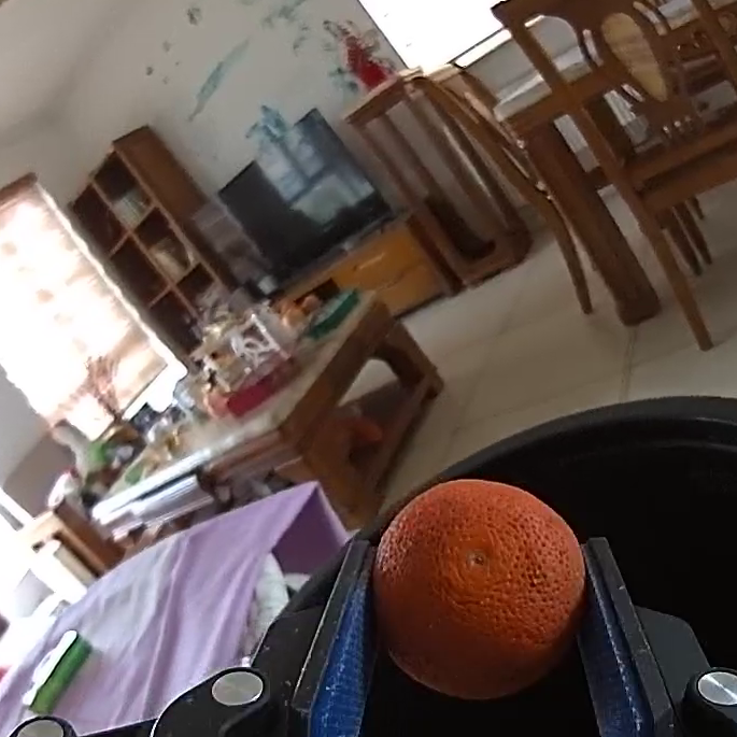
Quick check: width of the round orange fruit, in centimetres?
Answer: 3.6
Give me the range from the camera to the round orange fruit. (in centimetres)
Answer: 10.3
